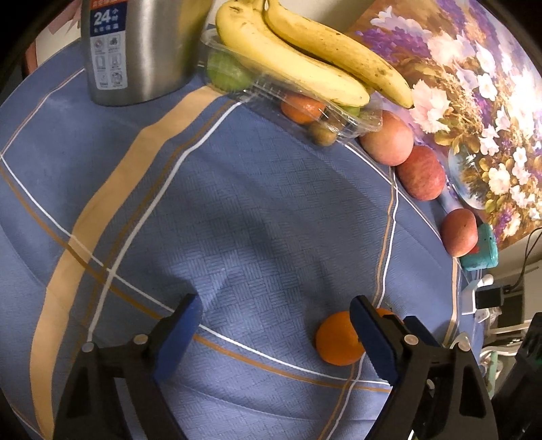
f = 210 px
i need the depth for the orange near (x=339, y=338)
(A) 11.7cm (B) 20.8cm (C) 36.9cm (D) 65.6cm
(A)
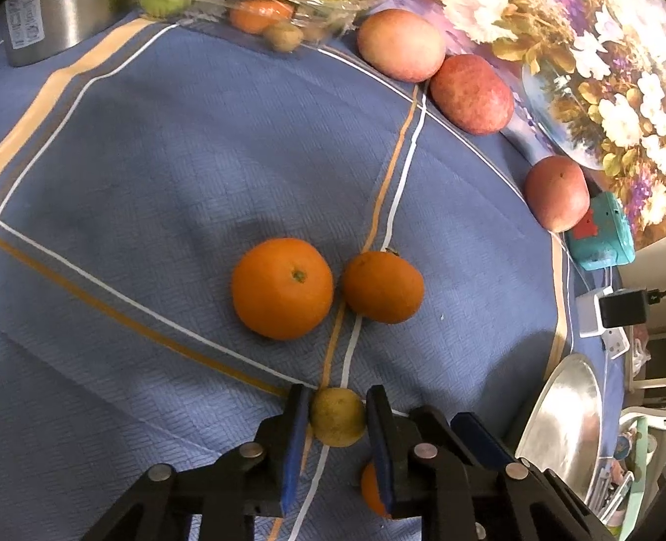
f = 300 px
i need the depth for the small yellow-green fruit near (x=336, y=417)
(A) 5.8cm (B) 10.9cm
(B)
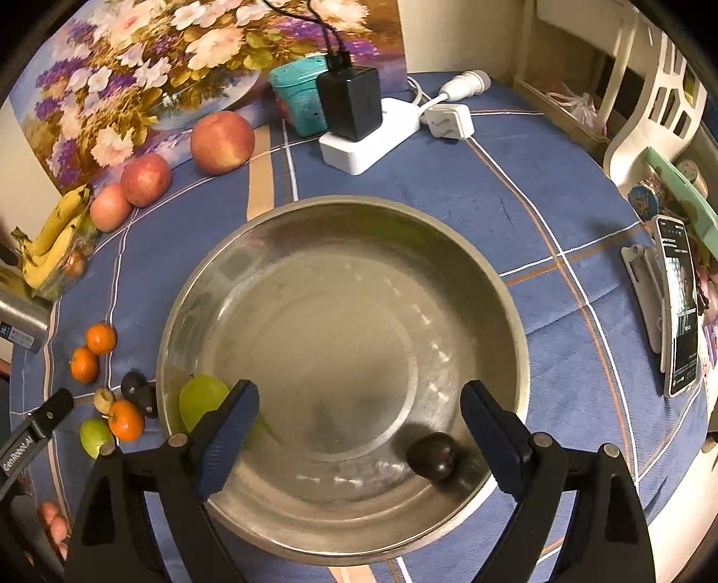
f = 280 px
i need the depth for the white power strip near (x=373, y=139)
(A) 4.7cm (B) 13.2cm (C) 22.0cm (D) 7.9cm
(C)
